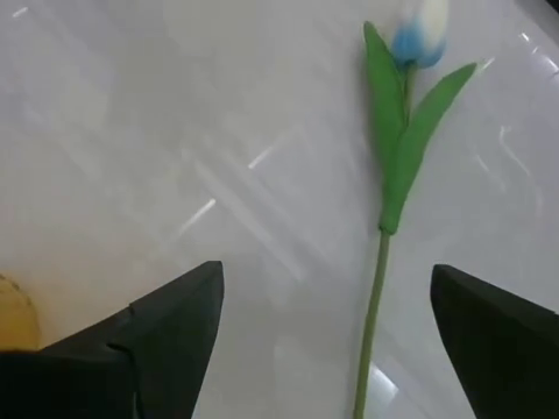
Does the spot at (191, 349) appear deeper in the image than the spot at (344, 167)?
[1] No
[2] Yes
1

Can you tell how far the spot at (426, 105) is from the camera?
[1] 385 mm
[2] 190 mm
2

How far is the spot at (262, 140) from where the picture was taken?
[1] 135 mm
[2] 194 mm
2

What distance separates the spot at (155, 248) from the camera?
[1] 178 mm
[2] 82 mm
1

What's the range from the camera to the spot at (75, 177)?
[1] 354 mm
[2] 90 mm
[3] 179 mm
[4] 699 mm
3

